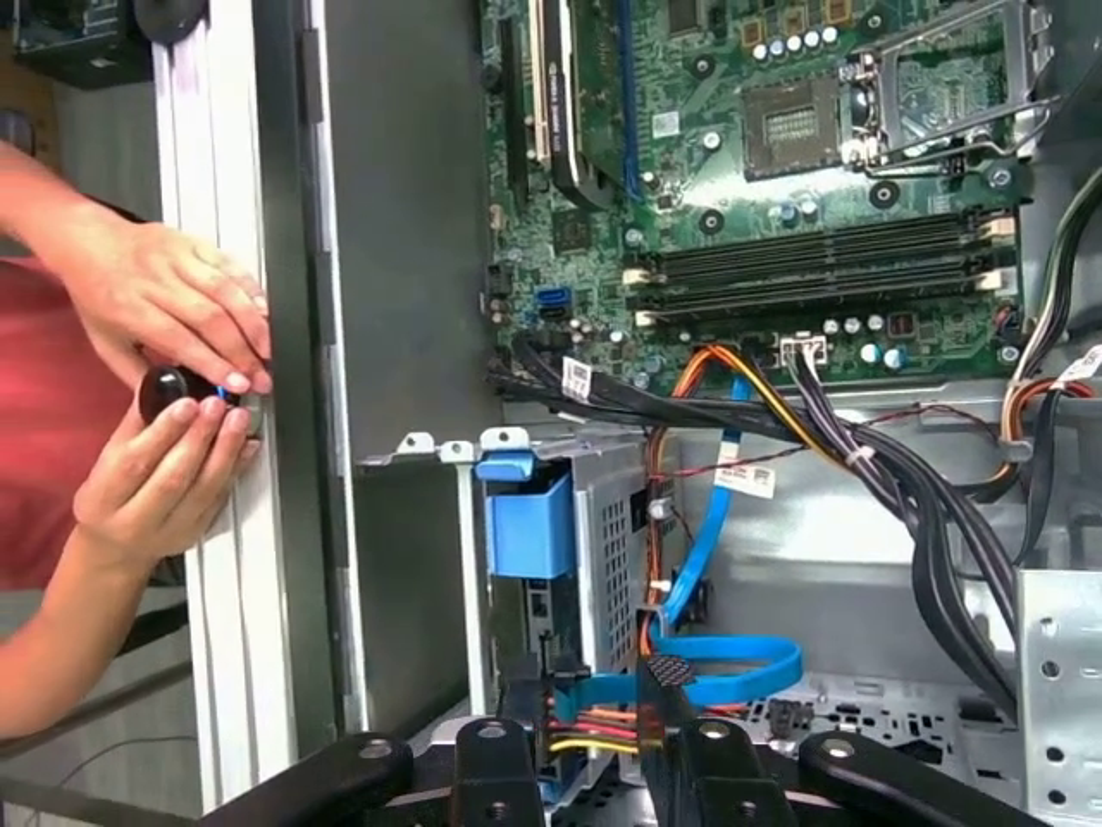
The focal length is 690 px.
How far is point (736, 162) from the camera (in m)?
0.32
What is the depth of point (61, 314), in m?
0.66
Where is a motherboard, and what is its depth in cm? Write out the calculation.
Location: (770, 180)
Edge pixels: (491, 196), (1027, 196)
Apparent size = 1027 − 491 = 536 px
Actual size ≈ 25.0 cm
Depth = focal length × actual size / apparent size = 690 × 25.0 / 536 = 32.2 cm
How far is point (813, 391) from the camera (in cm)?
26.6
